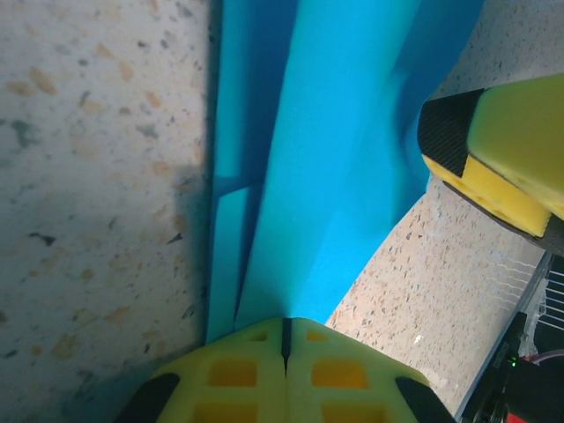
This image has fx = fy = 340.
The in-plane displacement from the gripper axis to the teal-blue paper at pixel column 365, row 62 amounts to 1.7 cm to the right and 6.8 cm up.
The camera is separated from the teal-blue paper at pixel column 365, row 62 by 7.6 cm.
